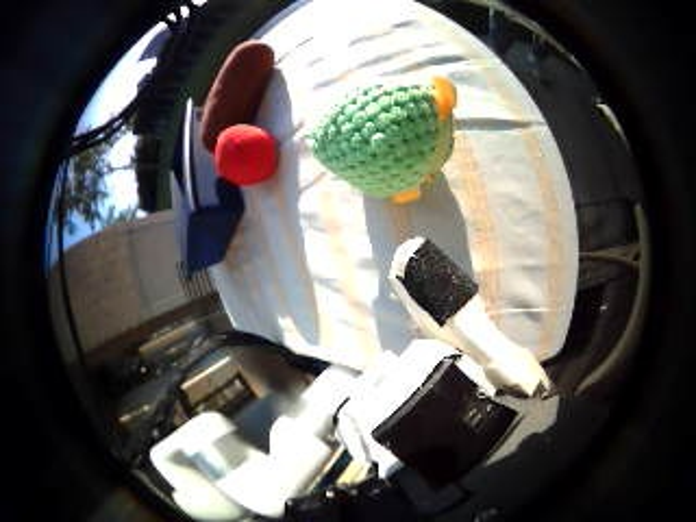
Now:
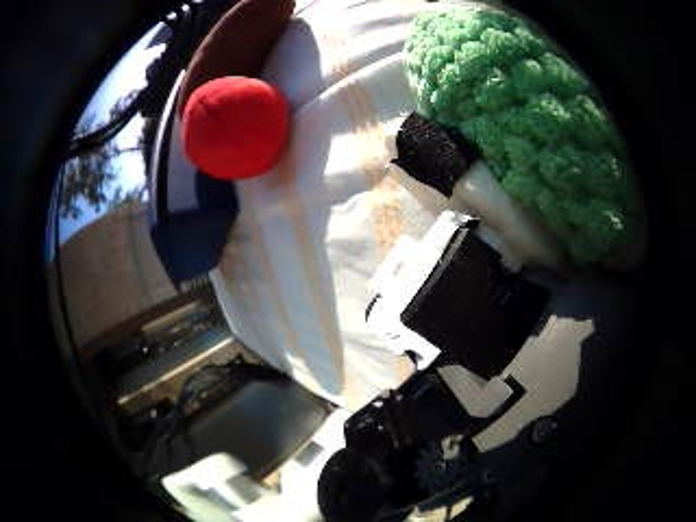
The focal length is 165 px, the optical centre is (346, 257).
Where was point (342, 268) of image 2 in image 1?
[306, 228]
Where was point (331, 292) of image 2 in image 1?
[302, 245]
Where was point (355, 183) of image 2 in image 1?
[308, 182]
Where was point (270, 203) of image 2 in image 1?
[266, 200]
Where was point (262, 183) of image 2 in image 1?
[260, 189]
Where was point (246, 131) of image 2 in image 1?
[255, 160]
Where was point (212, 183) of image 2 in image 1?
[228, 186]
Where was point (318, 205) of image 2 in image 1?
[292, 196]
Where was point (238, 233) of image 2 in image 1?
[243, 226]
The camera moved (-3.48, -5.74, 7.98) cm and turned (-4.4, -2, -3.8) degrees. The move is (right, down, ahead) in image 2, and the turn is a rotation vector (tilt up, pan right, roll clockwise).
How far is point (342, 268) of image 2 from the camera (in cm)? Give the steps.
In image 1: (306, 228)
Lens distortion: small
With the camera's turn undone = (306, 228) rotated by (4.4, 2, 3.8) degrees = (314, 213)
Parallax in y = 213 - 268 = -55 px
Pixels from centre = 213 - 257 = -44 px
Depth = (focal length × move down - pixels from centre × move ahead) / parallax = (165 × (-5.74) - (-44) × 7.98) / (-55) = (-947.1 - (-351.12)) / (-55) = -595.98 / (-55) = 10.8 cm
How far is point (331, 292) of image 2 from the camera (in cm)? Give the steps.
In image 1: (302, 245)
Lens distortion: small
With the camera's turn undone = (302, 245) rotated by (4.4, 2, 3.8) degrees = (309, 230)
Parallax in y = 230 - 292 = -62 px
Pixels from centre = 230 - 257 = -27 px
Depth = (focal length × move down - pixels from centre × move ahead) / parallax = (165 × (-5.74) - (-27) × 7.98) / (-62) = (-947.1 - (-215.46)) / (-62) = -731.64 / (-62) = 11.8 cm
